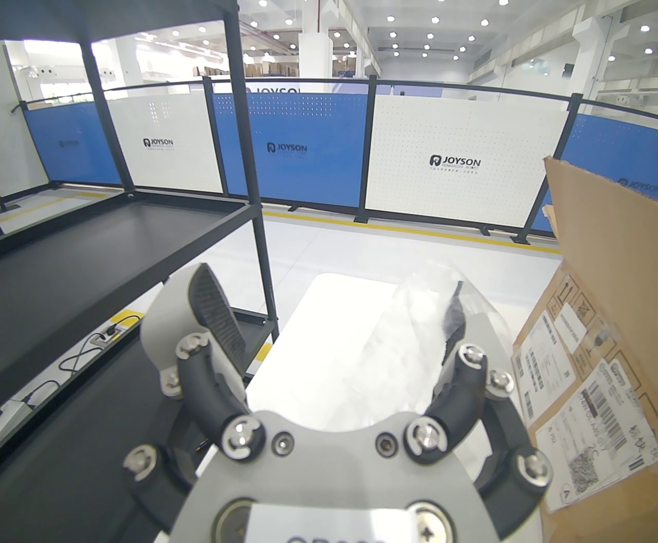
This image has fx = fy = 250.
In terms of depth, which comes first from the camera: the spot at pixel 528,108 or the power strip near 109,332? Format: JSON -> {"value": "power strip near 109,332"}
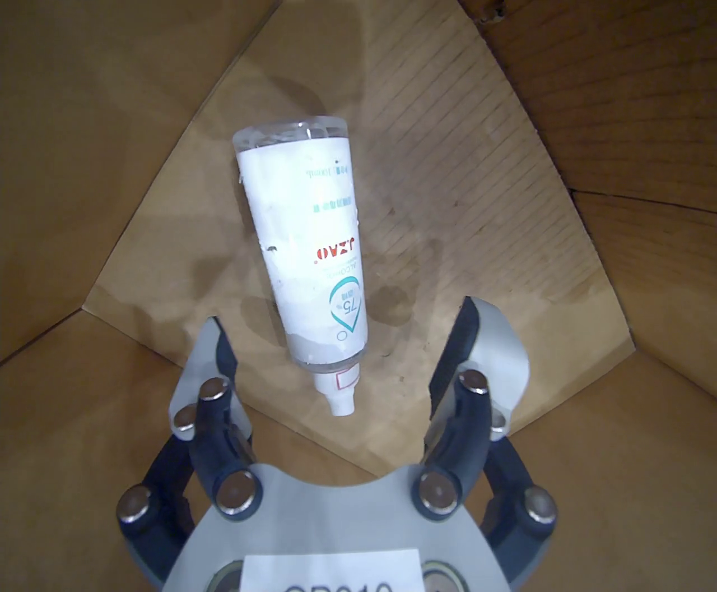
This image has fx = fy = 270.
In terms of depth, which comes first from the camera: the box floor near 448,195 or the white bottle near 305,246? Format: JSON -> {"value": "white bottle"}
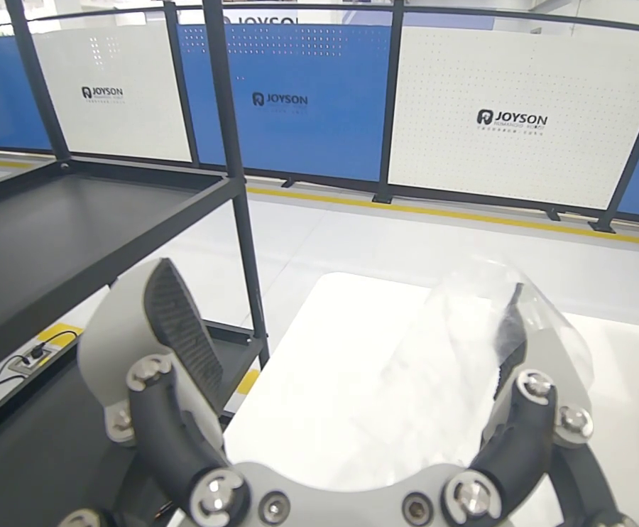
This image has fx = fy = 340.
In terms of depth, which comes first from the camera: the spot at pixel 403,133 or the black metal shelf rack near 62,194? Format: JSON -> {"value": "black metal shelf rack near 62,194"}
